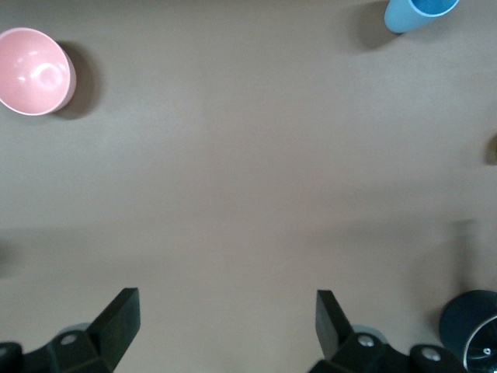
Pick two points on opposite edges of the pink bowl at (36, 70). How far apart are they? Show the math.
Real span: about 13.3 cm
Edges: (38, 30), (38, 114)
Apparent span = 114 - 30 = 84 px
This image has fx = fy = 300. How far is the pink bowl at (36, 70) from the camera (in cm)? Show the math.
Distance = focal length * real span / apparent span = 300 * 13.3 / 84 = 47.5 cm
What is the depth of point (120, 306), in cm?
12.9
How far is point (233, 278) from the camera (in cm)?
59.9
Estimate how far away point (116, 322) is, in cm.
12.4
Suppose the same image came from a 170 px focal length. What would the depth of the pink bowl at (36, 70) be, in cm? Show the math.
Distance = focal length * real span / apparent span = 170 * 13.3 / 84 = 26.9 cm
